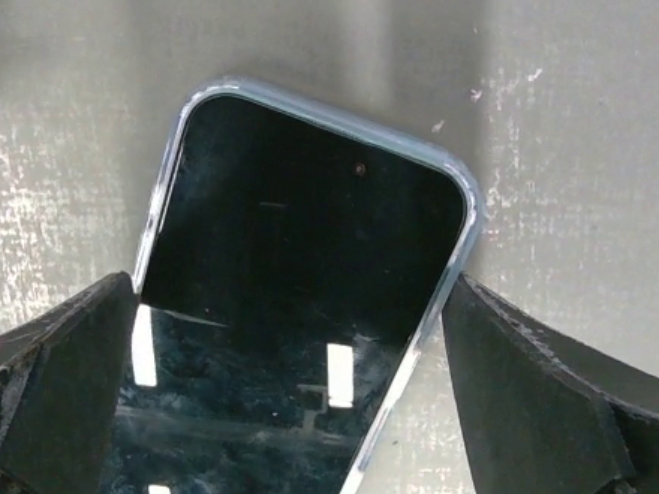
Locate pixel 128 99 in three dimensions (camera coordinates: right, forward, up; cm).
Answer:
(-5.0, 14.0, 3.6)

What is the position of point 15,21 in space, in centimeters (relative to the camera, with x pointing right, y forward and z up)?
(-7.5, 13.3, 5.4)

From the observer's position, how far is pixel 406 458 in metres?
0.18

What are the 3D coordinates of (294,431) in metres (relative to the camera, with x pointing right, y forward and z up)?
(-0.010, 0.165, -0.051)

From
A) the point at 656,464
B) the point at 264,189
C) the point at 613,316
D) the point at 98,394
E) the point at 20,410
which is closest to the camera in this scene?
the point at 656,464

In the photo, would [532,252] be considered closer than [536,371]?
No

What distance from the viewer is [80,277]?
0.16 meters

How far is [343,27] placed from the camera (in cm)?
13.4

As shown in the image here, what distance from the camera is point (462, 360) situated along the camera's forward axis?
12.8cm

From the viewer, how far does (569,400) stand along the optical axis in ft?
0.26

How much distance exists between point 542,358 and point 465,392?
36mm

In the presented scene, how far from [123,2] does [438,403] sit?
13.7 centimetres

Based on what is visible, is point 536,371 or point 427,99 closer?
point 536,371

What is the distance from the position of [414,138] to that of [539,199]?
36 millimetres

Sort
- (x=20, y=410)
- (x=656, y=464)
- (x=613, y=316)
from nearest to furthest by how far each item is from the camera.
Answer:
(x=656, y=464), (x=20, y=410), (x=613, y=316)

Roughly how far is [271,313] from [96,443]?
0.05 meters

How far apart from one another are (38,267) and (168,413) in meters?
0.05

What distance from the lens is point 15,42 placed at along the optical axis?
0.443 feet

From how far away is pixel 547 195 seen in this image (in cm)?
15.0

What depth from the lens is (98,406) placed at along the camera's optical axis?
117mm

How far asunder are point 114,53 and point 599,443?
0.415ft

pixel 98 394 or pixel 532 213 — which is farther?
pixel 532 213

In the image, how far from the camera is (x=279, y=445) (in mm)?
167
